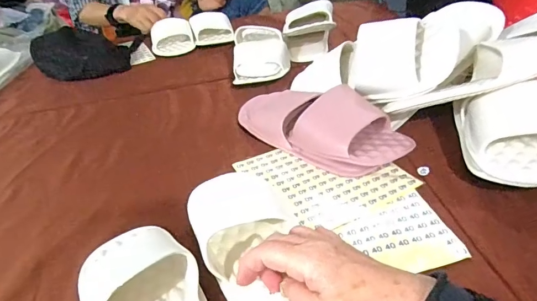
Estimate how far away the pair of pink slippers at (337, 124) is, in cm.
51.6
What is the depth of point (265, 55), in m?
0.725
